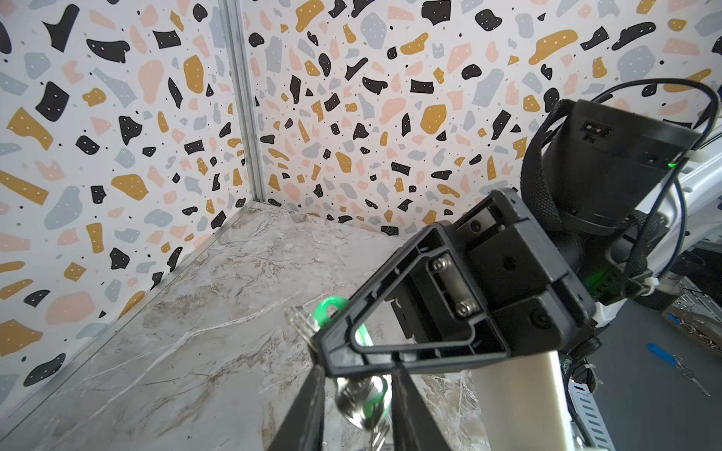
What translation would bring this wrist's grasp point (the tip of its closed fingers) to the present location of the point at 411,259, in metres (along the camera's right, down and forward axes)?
(0.027, -0.041, 0.026)

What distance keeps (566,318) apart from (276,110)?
0.744 metres

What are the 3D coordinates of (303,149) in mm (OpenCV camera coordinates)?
(-150, -238, 726)

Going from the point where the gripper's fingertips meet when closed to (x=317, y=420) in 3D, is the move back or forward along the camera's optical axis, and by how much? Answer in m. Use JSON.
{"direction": "back", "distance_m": 0.023}

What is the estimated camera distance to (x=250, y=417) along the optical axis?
0.374m

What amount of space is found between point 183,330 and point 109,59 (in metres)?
0.426

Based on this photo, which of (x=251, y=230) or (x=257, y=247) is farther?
(x=251, y=230)

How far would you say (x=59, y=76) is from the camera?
0.340m

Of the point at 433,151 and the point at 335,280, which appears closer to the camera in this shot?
the point at 335,280

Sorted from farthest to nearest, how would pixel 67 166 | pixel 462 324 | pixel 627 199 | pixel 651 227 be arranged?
pixel 67 166
pixel 651 227
pixel 627 199
pixel 462 324

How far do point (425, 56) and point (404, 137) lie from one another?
163 millimetres

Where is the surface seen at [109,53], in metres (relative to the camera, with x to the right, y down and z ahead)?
(-0.378, -0.267, 0.388)

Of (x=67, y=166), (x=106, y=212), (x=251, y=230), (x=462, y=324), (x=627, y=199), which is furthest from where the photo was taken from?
(x=251, y=230)

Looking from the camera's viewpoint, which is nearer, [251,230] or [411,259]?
[411,259]

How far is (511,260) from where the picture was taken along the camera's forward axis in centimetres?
11.2

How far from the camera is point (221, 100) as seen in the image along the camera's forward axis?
613 millimetres

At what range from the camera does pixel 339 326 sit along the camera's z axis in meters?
0.099

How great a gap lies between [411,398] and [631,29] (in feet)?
2.364

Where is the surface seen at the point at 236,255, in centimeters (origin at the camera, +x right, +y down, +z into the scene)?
(-28.8, 3.9, 60.8)

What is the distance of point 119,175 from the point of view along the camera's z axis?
435 millimetres

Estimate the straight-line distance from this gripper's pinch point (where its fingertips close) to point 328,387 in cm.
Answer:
36.0

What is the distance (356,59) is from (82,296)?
67.5cm

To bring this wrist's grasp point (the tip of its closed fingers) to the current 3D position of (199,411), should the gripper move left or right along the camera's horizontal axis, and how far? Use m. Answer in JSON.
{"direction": "left", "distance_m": 0.231}

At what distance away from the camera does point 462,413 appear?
1.337ft

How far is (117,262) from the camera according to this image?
0.462 metres

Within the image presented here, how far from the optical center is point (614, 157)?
12.9 centimetres

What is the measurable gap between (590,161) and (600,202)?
22 millimetres
